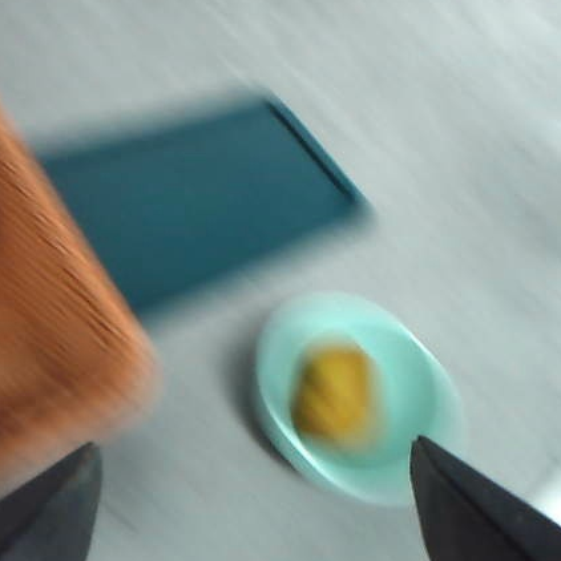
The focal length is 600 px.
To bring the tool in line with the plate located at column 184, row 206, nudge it left.
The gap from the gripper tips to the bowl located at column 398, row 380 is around thirty centimetres.
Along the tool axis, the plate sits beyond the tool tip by thirty-five centimetres.
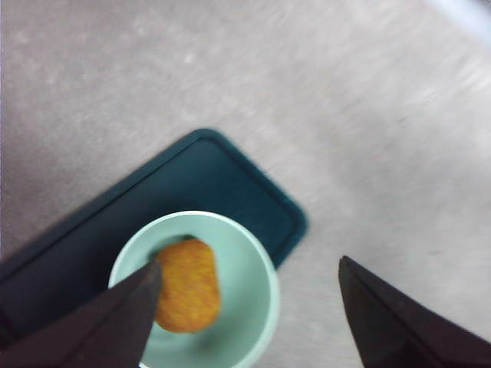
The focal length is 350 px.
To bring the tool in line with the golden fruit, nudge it left.
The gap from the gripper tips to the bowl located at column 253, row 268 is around eighteen centimetres.
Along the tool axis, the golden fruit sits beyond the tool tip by twelve centimetres.
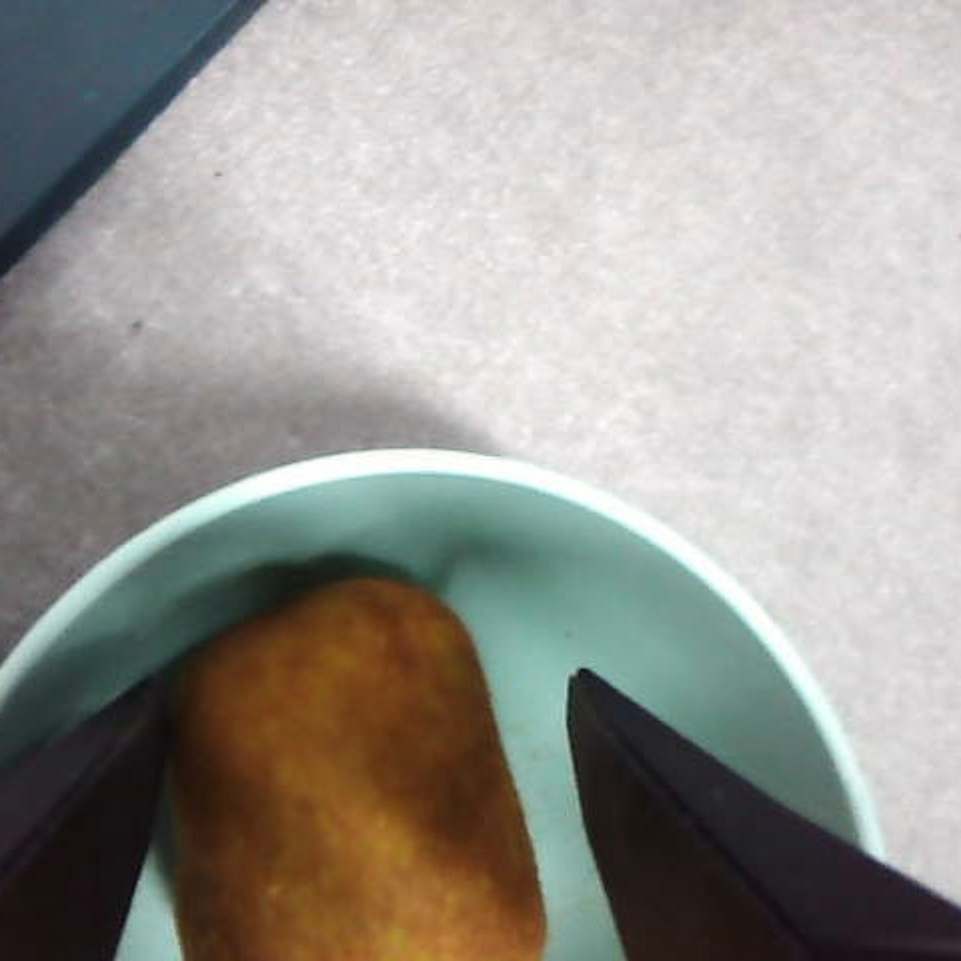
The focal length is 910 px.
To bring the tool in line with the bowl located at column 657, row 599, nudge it right.
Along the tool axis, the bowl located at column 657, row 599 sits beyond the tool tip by one centimetre.
